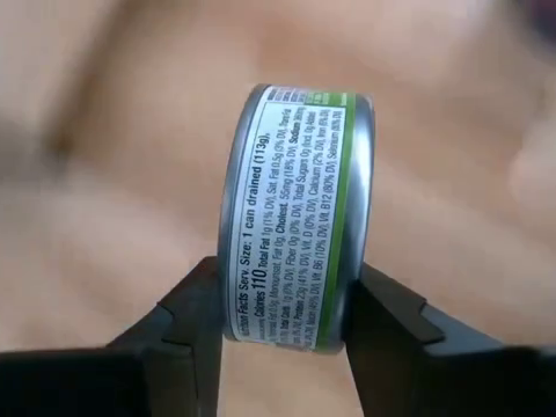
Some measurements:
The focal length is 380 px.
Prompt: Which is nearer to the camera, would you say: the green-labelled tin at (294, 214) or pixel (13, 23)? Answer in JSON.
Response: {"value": "green-labelled tin at (294, 214)"}

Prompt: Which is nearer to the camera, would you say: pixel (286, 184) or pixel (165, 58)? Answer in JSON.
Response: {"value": "pixel (286, 184)"}

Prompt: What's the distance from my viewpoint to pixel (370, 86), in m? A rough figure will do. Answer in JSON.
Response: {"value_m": 0.24}

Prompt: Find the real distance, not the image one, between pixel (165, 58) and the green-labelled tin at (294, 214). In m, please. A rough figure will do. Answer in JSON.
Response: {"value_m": 0.21}

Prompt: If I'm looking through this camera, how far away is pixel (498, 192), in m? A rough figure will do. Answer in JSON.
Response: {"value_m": 0.24}

